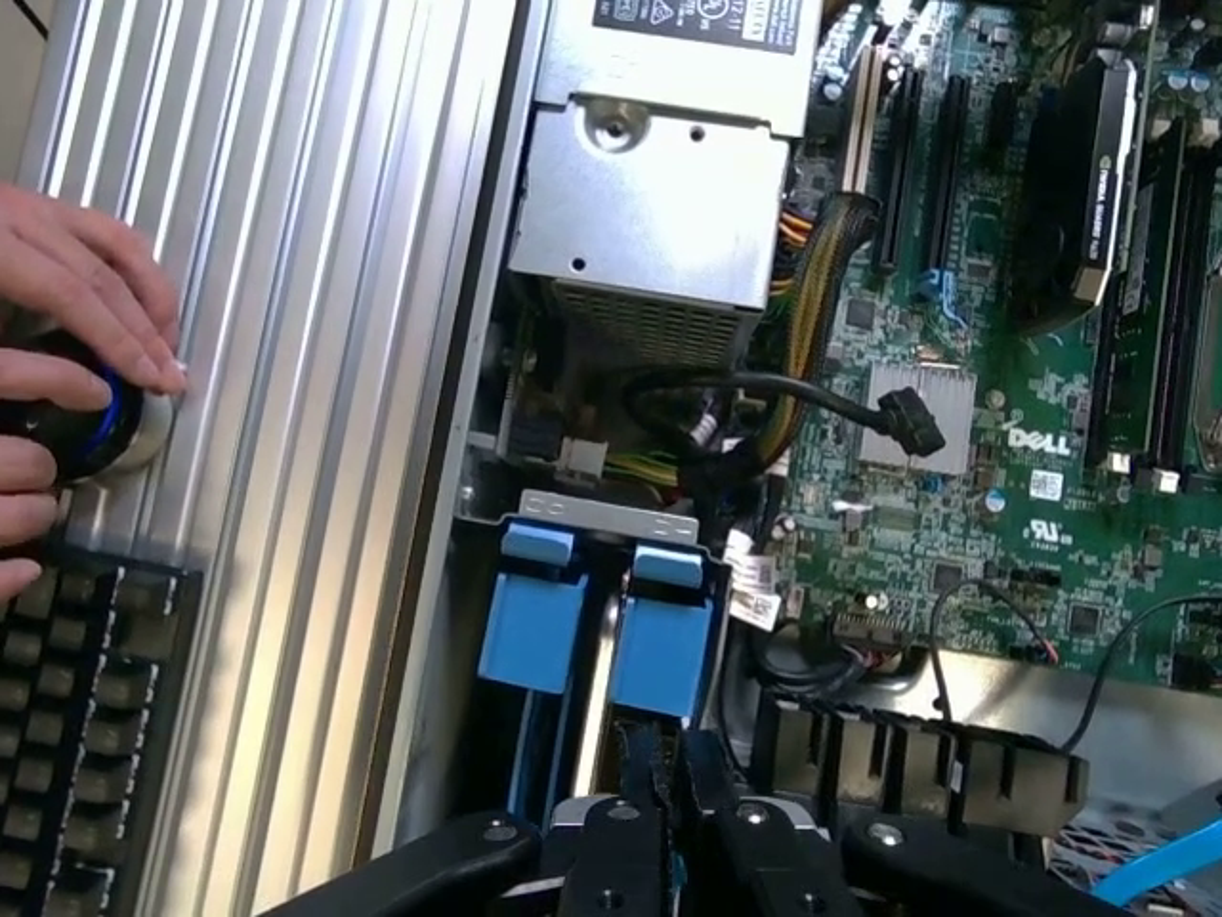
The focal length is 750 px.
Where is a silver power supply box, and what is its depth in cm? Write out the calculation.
Position in the image: (669, 100)
Endpoints: (530, 149), (781, 188)
Size in the image = sqrt((781 - 530)^2 + (188 - 149)^2) = 254 px
True size: about 6.2 cm
Distance from the camera = focal length * true size / size in the image = 750 * 6.2 / 254 = 18.3 cm
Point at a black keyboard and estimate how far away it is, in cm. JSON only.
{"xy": [96, 640], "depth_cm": 31.5}
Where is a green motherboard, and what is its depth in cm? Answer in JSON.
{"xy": [1083, 539], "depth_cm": 31.6}
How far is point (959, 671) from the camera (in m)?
0.328
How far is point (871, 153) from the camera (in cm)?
32.7
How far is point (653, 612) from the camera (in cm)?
18.3
